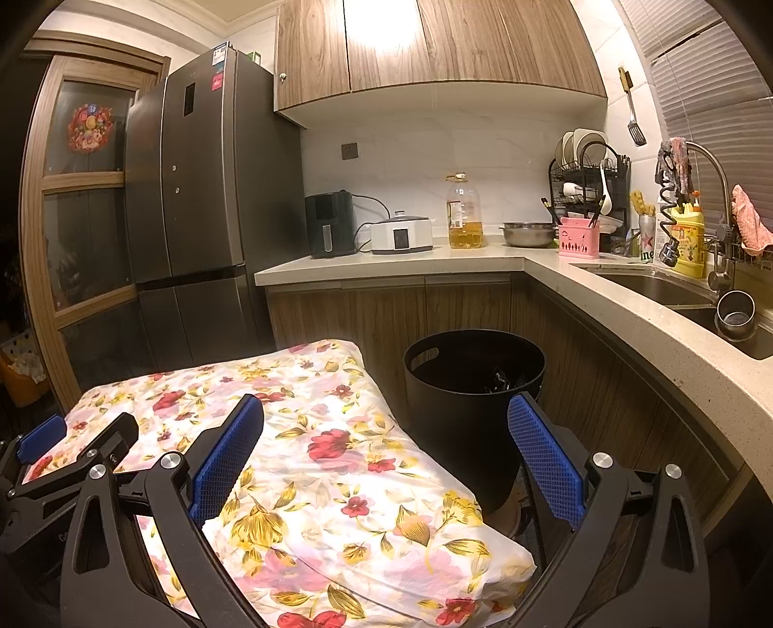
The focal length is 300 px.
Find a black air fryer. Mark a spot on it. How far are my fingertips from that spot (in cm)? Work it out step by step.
Where the fingertips would meet: at (386, 398), depth ≈ 12.9 cm
Black air fryer: at (328, 212), depth ≈ 132.0 cm
Ahead = object depth − fingertip depth = 132.0 − 12.9 = 119.1 cm
Right of the fingertips ≈ -26.1 cm
Down from the fingertips ≈ -51.8 cm
Total distance = √(ahead² + right² + down²) = √(119.1² + (-26.1)² + (-51.8)²) = 132.5 cm
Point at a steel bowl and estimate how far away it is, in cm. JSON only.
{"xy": [519, 234], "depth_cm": 121.6}
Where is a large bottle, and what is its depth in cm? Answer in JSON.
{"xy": [463, 204], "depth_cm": 122.6}
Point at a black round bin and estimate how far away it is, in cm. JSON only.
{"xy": [457, 421], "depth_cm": 36.9}
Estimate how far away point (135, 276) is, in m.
1.09
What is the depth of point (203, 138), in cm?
82.8
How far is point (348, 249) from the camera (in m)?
1.38
